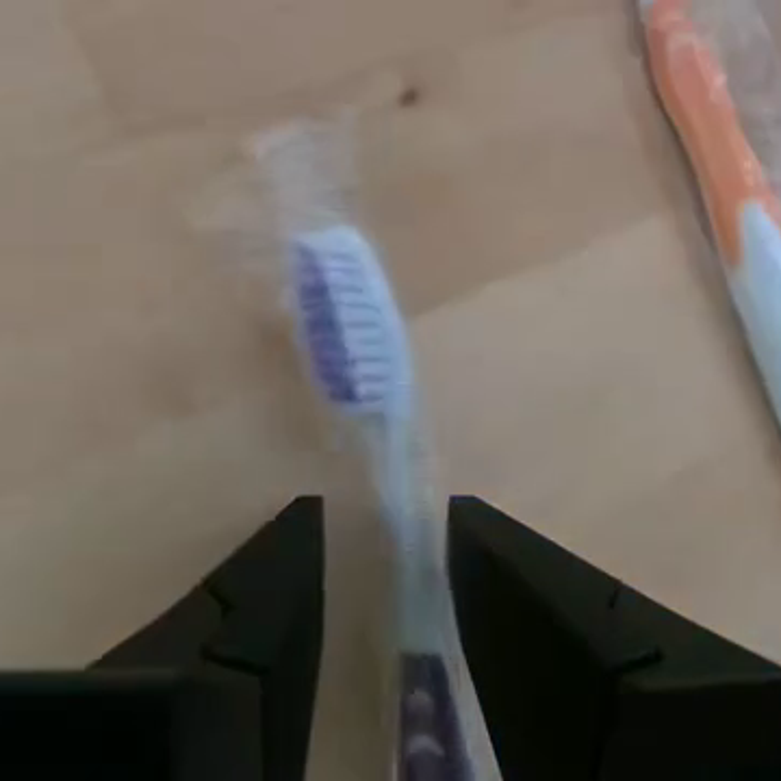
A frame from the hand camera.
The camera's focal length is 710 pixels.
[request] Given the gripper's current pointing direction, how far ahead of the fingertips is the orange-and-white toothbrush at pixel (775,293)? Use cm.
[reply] Roughly 4.1 cm.
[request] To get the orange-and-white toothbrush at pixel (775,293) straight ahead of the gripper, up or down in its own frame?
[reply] Up.
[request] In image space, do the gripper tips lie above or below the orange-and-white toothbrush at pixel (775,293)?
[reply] Below.
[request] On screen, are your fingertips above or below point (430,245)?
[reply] Below.
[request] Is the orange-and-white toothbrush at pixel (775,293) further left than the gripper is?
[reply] Nope.
